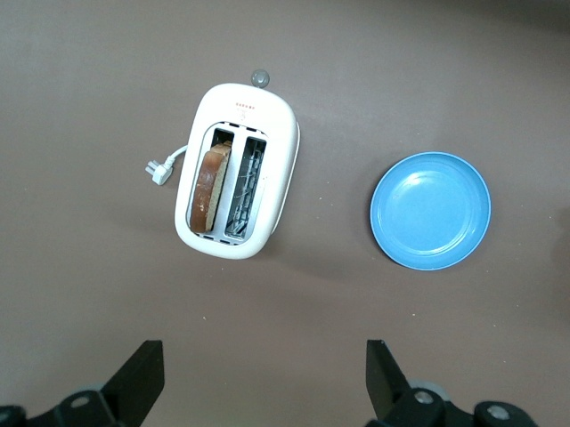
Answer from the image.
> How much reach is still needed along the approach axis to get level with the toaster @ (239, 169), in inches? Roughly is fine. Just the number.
11
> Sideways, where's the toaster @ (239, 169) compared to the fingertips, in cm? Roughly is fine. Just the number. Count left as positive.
+5
